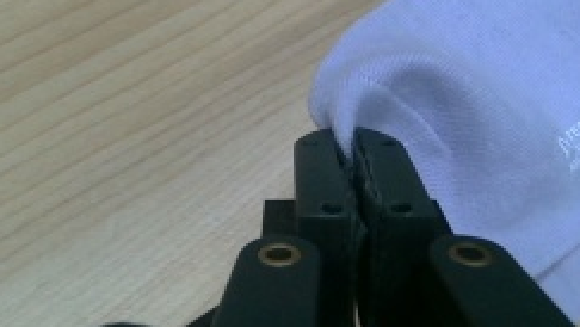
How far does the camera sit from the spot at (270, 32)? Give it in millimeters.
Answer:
about 192mm
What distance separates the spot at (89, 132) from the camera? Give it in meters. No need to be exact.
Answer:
about 0.17m
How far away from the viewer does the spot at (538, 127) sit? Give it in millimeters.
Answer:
about 117mm
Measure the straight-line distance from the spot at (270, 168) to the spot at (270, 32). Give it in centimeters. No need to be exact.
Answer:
about 5cm
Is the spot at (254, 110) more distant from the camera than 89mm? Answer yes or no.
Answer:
yes
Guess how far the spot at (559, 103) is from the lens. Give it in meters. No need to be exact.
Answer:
about 0.13m
